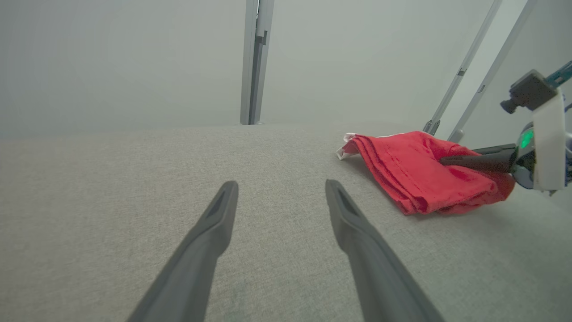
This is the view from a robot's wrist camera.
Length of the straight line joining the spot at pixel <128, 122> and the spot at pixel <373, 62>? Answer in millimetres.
Straight line: 792 millimetres.

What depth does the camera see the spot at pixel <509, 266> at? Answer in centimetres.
The depth is 21.4 centimetres.

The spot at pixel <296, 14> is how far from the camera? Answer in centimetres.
Roughly 58.2 centimetres.

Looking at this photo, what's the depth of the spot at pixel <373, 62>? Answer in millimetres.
Maybe 773 millimetres.

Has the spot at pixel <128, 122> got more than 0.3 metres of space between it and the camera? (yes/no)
Yes.

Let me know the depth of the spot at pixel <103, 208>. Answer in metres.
0.185 metres or so.

